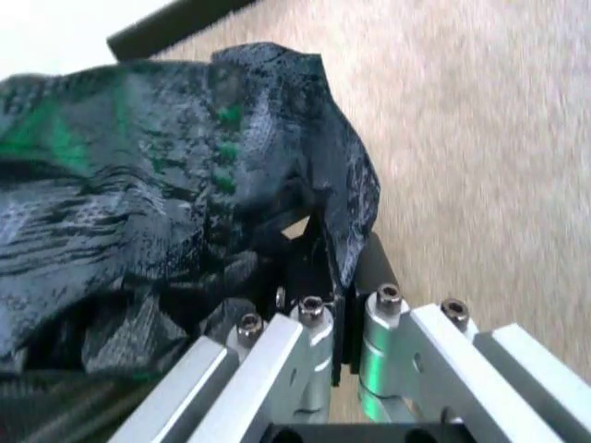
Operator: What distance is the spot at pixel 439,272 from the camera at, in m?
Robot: about 0.293 metres
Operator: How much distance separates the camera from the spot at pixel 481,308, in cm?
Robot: about 27.5 centimetres
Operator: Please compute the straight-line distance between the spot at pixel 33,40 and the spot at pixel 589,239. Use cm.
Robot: about 71.3 centimetres
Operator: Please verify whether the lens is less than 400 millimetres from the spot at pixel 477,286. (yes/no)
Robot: yes
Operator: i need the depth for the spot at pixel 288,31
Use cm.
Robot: about 43.6 centimetres
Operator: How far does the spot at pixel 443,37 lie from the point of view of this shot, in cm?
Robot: about 37.0 centimetres
